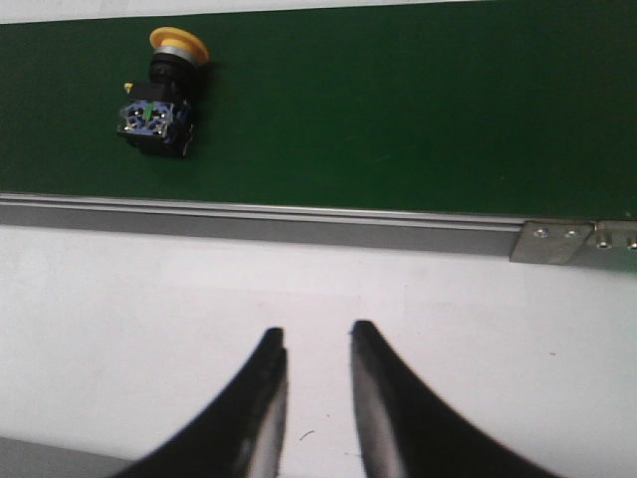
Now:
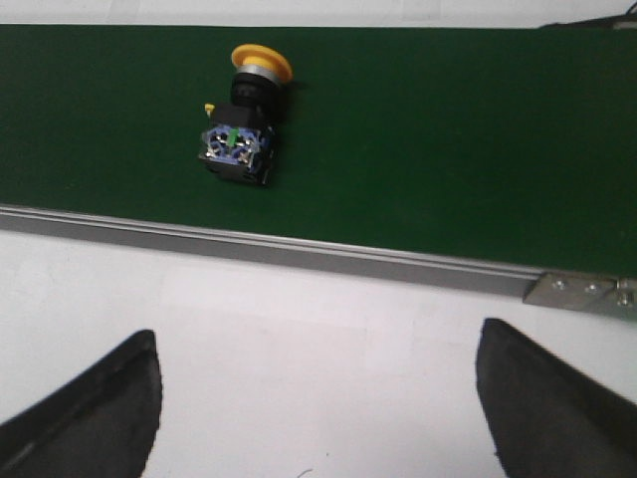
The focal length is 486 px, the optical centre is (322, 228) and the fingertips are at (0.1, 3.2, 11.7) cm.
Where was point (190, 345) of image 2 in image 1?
[191, 322]
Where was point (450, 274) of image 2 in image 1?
[437, 235]
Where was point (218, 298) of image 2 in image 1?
[214, 276]
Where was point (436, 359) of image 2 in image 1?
[429, 320]
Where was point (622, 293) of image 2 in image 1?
[601, 235]
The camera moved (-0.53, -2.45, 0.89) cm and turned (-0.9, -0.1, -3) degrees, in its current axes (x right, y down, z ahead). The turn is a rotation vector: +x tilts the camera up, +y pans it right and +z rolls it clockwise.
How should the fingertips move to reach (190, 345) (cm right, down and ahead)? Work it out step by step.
Match in image 1: (191, 322)
Lens distortion: small
With the camera's turn undone = (191, 322) rotated by (0.9, 0.1, 3) degrees = (188, 307)
Disparity in y = 307 - 345 = -38 px
Pixels from centre = 307 - 228 = 79 px
Depth = (focal length * move down - pixels from centre * move ahead) / disparity = (486 * (-2.45) - 79 * 0.89) / (-38) = (-1190.7 - 70.31) / (-38) = -1261.01 / (-38) = 33.2 cm
Right of the camera = (x - centre x) * depth / focal length = (190 - 322) * 33.2 / 486 = -9.0 cm
Down from the camera = (y - centre y) * depth / focal length = (345 - 228) * 33.2 / 486 = 8.0 cm
Offset = (right, down, depth) - fingertips = (-9.0, 8.0, 33.2) - (0.1, 3.2, 11.7) = (-9.1, 4.8, 21.5) cm
Would the fingertips close on that exact spot? no
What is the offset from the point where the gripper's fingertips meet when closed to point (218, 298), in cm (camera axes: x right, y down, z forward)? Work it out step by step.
Match in image 1: (214, 276)
Lens distortion: small
With the camera's turn undone = (214, 276) rotated by (0.9, 0.1, 3) degrees = (213, 263)
Disparity in y = 263 - 298 = -35 px
Pixels from centre = 263 - 228 = 35 px
Depth = (focal length * move down - pixels from centre * move ahead) / disparity = (486 * (-2.45) - 35 * 0.89) / (-35) = (-1190.7 - 31.15) / (-35) = -1221.85 / (-35) = 34.9 cm
Right of the camera = (x - centre x) * depth / focal length = (218 - 322) * 34.9 / 486 = -7.5 cm
Down from the camera = (y - centre y) * depth / focal length = (298 - 228) * 34.9 / 486 = 5.0 cm
Offset = (right, down, depth) - fingertips = (-7.5, 5.0, 34.9) - (0.1, 3.2, 11.7) = (-7.6, 1.8, 23.2) cm
Would the fingertips close on that exact spot? no
